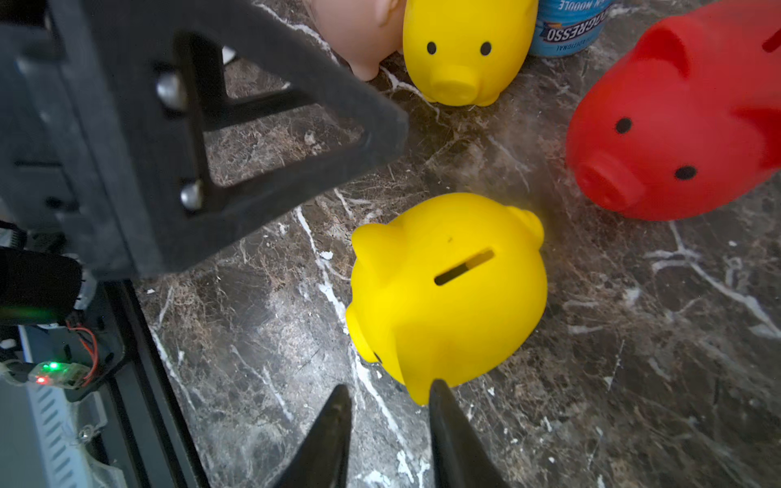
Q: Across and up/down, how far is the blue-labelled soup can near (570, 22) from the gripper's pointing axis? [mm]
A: Right by 147 mm, up by 138 mm.
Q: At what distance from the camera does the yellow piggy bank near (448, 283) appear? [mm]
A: 124 mm.
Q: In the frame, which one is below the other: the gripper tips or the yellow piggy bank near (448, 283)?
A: The gripper tips.
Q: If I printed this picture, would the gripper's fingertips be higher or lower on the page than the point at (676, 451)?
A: Higher.
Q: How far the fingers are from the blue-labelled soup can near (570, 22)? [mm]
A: 293 mm.
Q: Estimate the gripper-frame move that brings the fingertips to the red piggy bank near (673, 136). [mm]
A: Right by 141 mm, up by 71 mm, forward by 82 mm.
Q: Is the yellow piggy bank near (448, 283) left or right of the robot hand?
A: Right.
